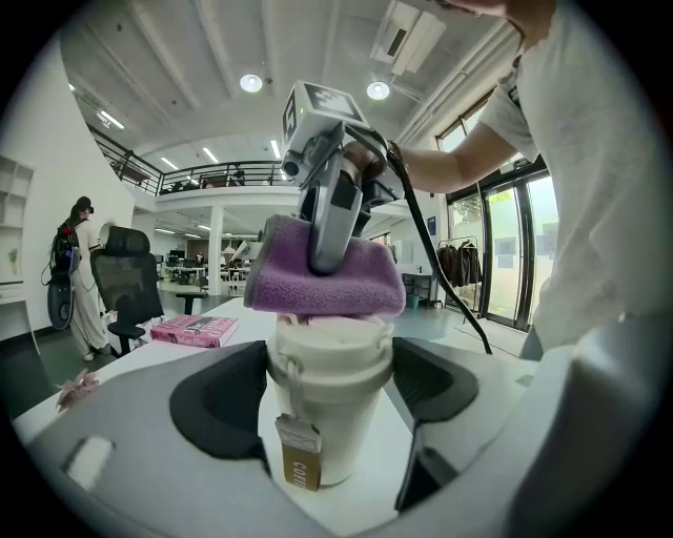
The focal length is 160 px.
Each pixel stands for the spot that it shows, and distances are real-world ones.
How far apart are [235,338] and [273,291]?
42.9 cm

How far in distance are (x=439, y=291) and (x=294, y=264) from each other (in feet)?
14.125

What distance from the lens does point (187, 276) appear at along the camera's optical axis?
5479 millimetres

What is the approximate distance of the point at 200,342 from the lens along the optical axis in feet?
1.052

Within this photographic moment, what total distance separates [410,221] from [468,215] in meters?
1.681

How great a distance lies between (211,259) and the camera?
3392 mm

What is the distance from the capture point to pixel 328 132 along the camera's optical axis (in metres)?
0.122

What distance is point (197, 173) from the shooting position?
11.680 feet

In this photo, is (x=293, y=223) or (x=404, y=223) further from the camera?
(x=404, y=223)

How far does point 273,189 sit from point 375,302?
422.2 cm

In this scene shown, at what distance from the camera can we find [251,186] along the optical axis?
11.413 ft

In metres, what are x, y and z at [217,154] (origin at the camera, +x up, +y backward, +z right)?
(4.748, -4.998, -4.850)

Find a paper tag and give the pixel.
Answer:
(299, 461)

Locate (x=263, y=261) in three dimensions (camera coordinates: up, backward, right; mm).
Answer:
(4, -113, -51)

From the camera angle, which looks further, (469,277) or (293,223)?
(469,277)

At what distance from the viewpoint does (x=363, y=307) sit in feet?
0.420

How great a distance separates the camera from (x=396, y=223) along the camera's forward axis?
5088mm

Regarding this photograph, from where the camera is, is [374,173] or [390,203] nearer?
[374,173]

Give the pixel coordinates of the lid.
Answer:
(329,342)
